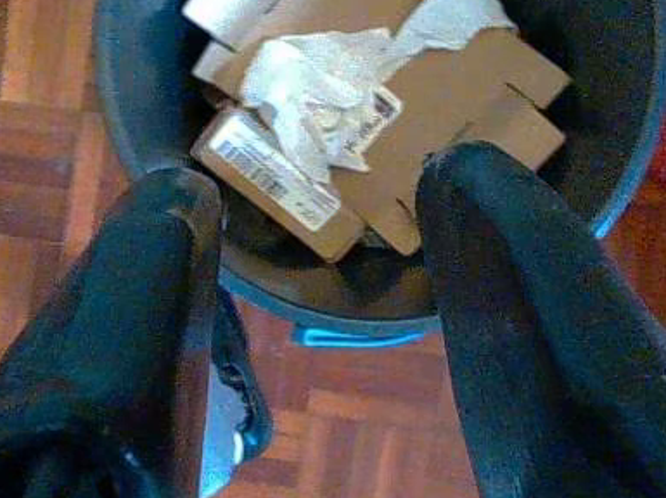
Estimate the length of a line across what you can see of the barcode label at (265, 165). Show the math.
True span ≈ 10.3 cm
Endpoints: (220, 128), (329, 219)
Span in pixels = √((329 − 220)² + (219 − 128)²) = 142 px
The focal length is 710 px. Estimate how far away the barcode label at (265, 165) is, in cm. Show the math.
Depth = focal length × true span / span in pixels = 710 × 10.3 / 142 = 51.5 cm
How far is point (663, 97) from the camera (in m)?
0.389
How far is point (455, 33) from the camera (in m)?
0.501
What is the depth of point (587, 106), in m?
0.447
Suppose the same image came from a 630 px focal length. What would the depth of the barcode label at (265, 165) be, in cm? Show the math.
Depth = focal length × true span / span in pixels = 630 × 10.3 / 142 = 45.7 cm
